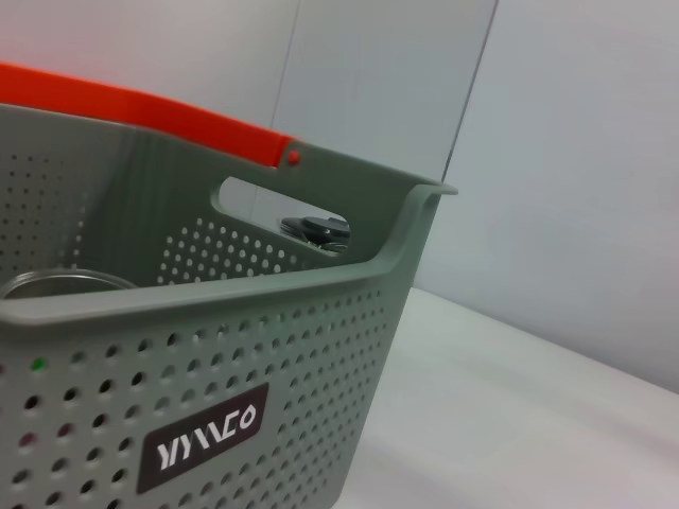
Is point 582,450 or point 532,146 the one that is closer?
point 582,450

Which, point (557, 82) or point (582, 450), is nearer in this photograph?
point (582, 450)

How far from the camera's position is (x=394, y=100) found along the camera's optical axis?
740 millimetres

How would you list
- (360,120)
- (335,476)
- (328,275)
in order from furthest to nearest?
(360,120), (335,476), (328,275)

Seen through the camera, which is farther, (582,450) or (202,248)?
(582,450)

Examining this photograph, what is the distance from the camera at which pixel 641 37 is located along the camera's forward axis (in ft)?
2.567

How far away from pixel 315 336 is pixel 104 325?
0.109 metres

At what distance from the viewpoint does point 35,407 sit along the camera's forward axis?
0.515 feet

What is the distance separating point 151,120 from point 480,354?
44.3 cm

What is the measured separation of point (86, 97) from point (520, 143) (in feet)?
1.971

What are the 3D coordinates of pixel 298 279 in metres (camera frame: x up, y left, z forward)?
(-0.007, 0.012, 0.220)

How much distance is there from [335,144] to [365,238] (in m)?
0.318

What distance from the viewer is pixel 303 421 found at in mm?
275

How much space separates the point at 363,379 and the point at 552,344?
1.918ft

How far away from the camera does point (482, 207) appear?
0.887 meters

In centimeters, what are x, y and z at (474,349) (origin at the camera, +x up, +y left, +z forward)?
(-10.2, -16.0, 72.9)

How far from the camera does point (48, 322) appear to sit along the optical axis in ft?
0.480

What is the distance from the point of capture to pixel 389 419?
505 mm

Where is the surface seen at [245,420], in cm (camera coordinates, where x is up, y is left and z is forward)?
(-5.8, 3.1, 23.1)

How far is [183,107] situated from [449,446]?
31.3 cm

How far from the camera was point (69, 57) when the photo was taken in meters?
0.416

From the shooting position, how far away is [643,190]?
79.2cm

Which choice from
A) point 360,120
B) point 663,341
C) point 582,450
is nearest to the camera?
point 582,450
